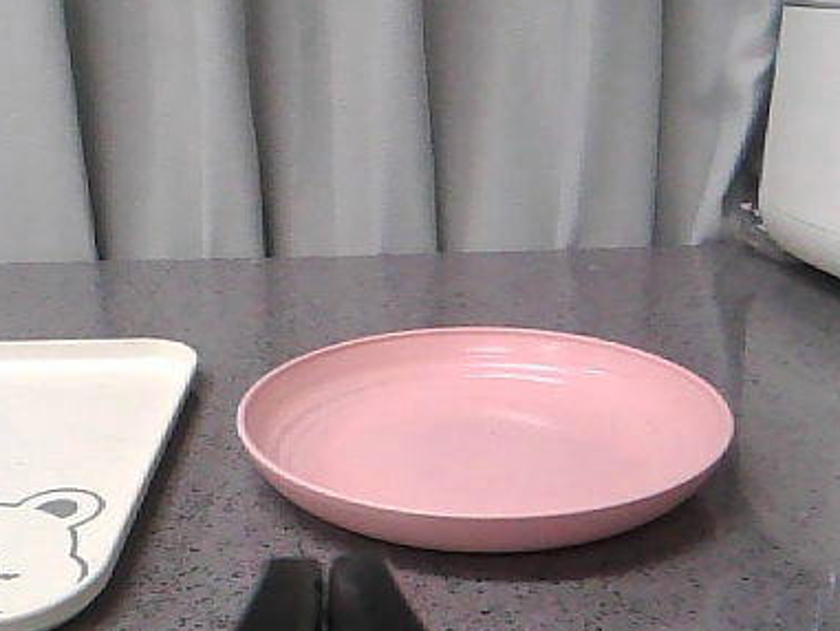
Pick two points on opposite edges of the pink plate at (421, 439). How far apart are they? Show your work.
Real span ≈ 18.8 cm
Edges: (243, 439), (728, 439)
Apparent span = 728 − 243 = 485 px
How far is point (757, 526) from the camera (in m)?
0.41
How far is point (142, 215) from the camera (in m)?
0.83
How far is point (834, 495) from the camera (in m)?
0.43
